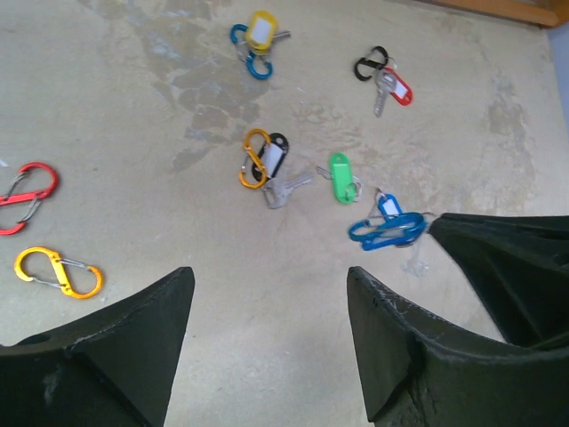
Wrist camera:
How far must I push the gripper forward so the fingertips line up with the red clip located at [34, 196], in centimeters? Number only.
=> 7.7
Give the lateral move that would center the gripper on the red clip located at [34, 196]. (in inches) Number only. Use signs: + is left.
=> +6.1
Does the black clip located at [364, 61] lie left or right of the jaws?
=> right
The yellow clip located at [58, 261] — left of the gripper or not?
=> yes
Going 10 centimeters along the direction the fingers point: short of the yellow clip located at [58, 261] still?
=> no
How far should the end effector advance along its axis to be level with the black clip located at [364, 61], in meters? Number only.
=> 0.272
